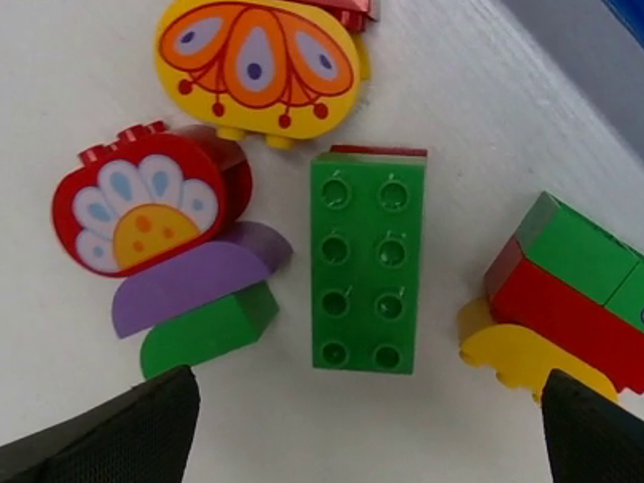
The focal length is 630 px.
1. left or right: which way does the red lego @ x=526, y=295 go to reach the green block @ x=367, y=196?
Left
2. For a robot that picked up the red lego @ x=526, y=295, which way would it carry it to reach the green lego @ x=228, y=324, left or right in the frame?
Left
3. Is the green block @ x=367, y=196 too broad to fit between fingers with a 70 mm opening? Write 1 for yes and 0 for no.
0
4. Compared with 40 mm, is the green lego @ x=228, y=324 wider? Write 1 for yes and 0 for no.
0
